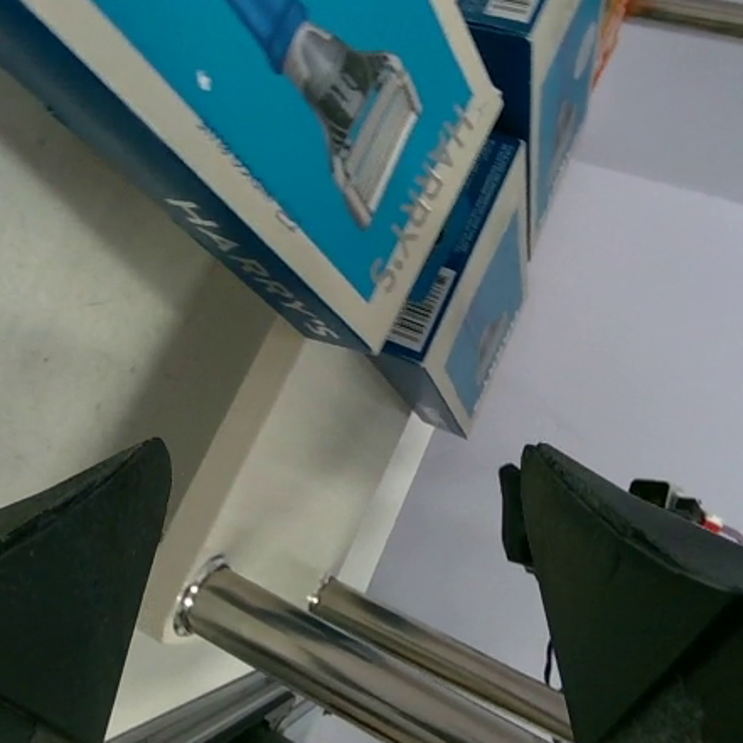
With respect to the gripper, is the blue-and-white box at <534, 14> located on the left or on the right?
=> Right.
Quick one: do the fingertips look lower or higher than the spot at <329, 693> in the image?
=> Higher.
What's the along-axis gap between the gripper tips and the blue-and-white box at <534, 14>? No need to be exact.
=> About 18cm.
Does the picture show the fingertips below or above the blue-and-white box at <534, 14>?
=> Below.
